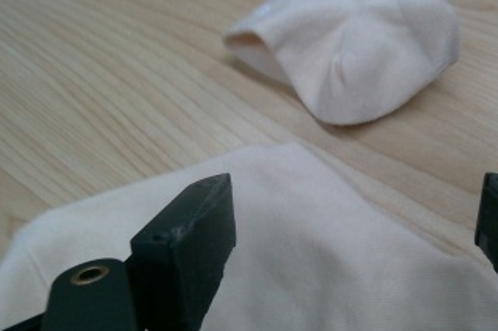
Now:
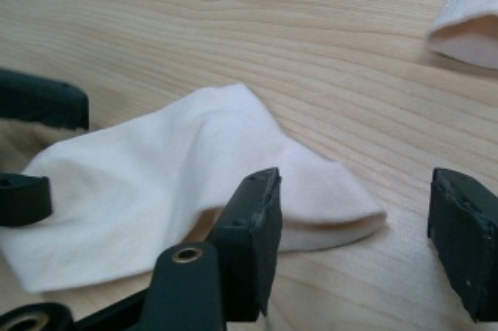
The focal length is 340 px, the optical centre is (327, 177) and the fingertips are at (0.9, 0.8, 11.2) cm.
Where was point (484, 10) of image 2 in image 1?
[249, 28]
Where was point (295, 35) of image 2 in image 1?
[138, 14]
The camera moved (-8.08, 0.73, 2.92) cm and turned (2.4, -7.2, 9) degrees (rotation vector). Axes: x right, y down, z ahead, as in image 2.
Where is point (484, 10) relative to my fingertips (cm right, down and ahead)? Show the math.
Same point in image 1: (249, 28)
Lens distortion: small
With the camera's turn undone = (249, 28) rotated by (-2.4, 7.2, -9) degrees = (273, 58)
Shift in x = 273 - 484 = -211 px
Pixels from centre = 273 - 327 = -54 px
Depth = (focal length · move right - pixels from centre · move ahead) / shift = (340 · (-8.08) - (-54) · 2.92) / (-211) = (-2747.2 - (-157.68)) / (-211) = -2589.52 / (-211) = 12.3 cm
Right of the camera = (x - centre x) · depth / focal length = (484 - 327) · 12.3 / 340 = 5.7 cm
Down from the camera = (y - centre y) · depth / focal length = (10 - 177) · 12.3 / 340 = -6.0 cm
From the fingertips = (right, down, depth) - fingertips = (5.7, -6.0, 12.3) - (0.9, 0.8, 11.2) = (4.8, -6.8, 1.1) cm
Between the fingers? no
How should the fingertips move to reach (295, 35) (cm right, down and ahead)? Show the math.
Same point in image 1: (138, 14)
Lens distortion: small
With the camera's turn undone = (138, 14) rotated by (-2.4, 7.2, -9) degrees = (173, 66)
Shift in x = 173 - 295 = -122 px
Pixels from centre = 173 - 327 = -154 px
Depth = (focal length · move right - pixels from centre · move ahead) / shift = (340 · (-8.08) - (-154) · 2.92) / (-122) = (-2747.2 - (-449.68)) / (-122) = -2297.52 / (-122) = 18.8 cm
Right of the camera = (x - centre x) · depth / focal length = (295 - 327) · 18.8 / 340 = -1.8 cm
Down from the camera = (y - centre y) · depth / focal length = (35 - 177) · 18.8 / 340 = -7.9 cm
From the fingertips = (right, down, depth) - fingertips = (-1.8, -7.9, 18.8) - (0.9, 0.8, 11.2) = (-2.7, -8.7, 7.6) cm
Between the fingers? no
